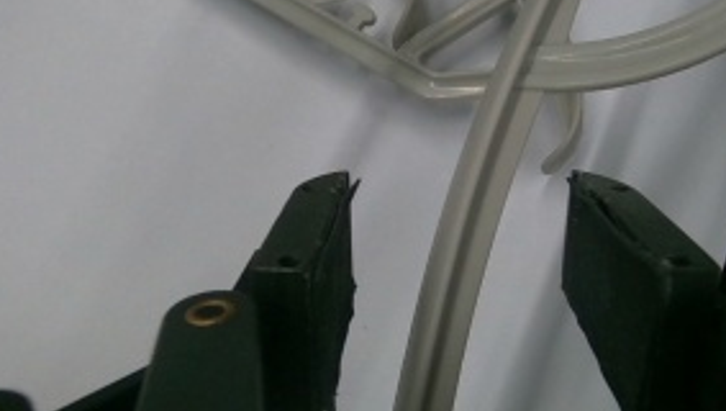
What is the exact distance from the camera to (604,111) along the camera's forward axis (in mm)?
192

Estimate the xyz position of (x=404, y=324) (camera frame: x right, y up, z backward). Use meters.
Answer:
(0.014, -0.039, -0.184)

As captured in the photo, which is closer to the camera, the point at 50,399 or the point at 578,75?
the point at 578,75

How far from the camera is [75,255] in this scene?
0.217 metres

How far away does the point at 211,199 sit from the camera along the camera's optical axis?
21.3 centimetres

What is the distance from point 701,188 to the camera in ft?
0.581

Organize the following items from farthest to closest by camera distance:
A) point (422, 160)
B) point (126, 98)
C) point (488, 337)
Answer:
point (126, 98) → point (422, 160) → point (488, 337)

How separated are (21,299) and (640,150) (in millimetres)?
230

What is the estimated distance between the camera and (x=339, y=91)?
21.7cm

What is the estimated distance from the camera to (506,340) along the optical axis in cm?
17.6

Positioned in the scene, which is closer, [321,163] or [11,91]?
[321,163]

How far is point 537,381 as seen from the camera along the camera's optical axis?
0.558 feet

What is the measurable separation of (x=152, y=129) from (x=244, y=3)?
2.61 inches

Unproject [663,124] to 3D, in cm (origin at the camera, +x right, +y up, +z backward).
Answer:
(10.5, 2.8, -18.6)

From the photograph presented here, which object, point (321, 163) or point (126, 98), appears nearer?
point (321, 163)

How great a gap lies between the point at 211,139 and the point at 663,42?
0.568 feet

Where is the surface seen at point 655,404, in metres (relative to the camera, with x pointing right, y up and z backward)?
(0.040, -0.027, -0.074)

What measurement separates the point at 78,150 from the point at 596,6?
0.700 ft

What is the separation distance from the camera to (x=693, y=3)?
198 millimetres

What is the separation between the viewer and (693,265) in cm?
6.9

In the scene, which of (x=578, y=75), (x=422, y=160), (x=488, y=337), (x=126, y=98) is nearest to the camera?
(x=578, y=75)

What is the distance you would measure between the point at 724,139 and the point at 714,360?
0.472 feet

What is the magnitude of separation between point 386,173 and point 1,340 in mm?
152
